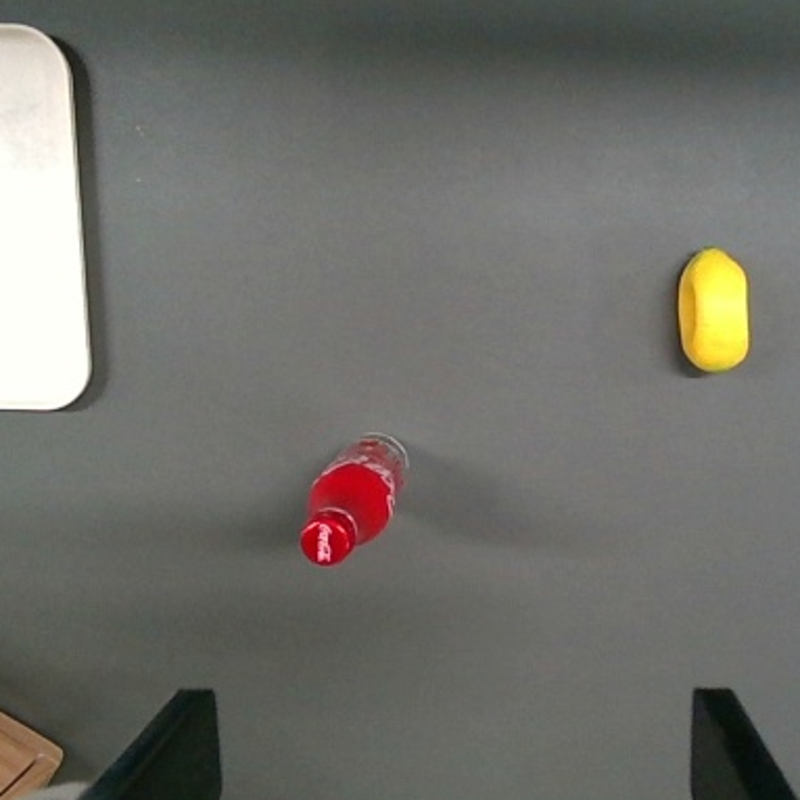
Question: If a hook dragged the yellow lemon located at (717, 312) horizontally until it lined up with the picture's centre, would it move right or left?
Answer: Left.

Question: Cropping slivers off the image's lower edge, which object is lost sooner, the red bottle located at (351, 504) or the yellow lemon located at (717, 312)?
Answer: The red bottle.

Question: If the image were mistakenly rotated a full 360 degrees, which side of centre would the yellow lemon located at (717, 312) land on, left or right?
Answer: Right.

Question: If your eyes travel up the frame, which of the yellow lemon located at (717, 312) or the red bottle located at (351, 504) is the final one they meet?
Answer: The yellow lemon.

